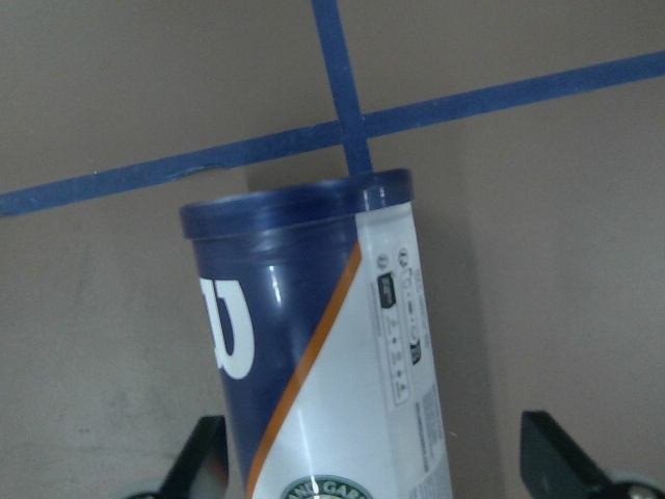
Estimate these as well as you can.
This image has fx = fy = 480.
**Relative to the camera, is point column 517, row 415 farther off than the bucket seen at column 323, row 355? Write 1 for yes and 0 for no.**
1

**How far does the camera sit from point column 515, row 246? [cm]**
approx. 20.6 centimeters

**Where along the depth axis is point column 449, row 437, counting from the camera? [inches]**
approx. 8.5 inches

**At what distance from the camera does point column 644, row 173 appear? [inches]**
approx. 8.0 inches

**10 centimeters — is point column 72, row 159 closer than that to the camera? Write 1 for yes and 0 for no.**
0

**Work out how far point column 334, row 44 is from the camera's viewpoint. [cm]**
approx. 19.3 centimeters

